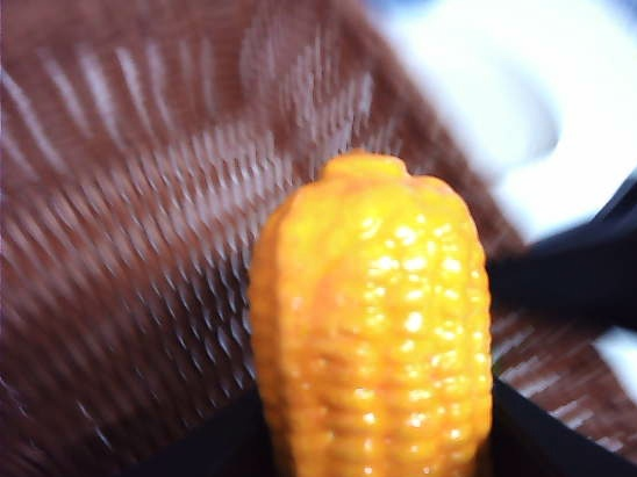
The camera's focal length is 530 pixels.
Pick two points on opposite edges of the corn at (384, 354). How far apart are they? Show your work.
Real span ≈ 5.6 cm
Endpoints: (255, 356), (491, 353)
Apparent span = √((491 − 255)² + (356 − 353)²) = 236 px
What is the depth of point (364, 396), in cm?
11.3
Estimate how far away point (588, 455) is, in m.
0.108
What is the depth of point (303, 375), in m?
0.114
